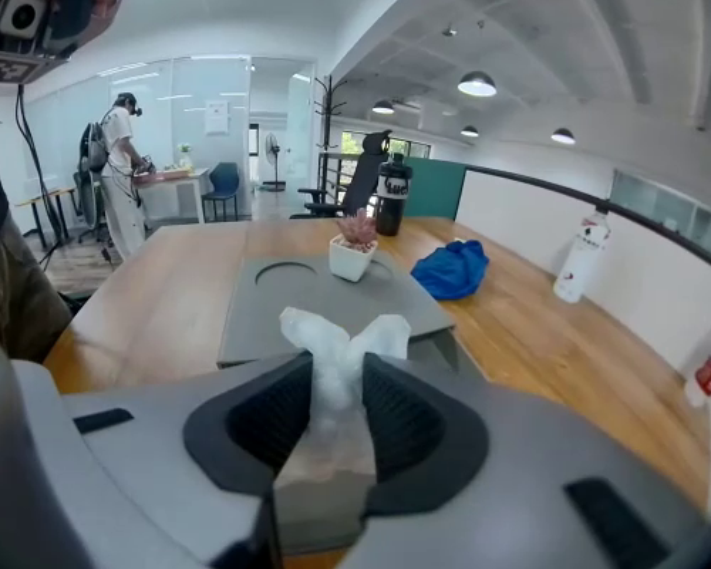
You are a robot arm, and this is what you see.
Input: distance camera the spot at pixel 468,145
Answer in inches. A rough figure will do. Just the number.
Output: 225
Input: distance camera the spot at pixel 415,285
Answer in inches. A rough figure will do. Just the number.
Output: 12
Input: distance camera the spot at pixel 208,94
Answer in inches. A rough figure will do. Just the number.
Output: 71
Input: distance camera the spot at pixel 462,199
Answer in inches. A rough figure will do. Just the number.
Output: 29
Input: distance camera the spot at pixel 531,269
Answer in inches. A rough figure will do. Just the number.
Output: 20
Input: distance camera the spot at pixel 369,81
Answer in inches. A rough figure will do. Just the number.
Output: 170
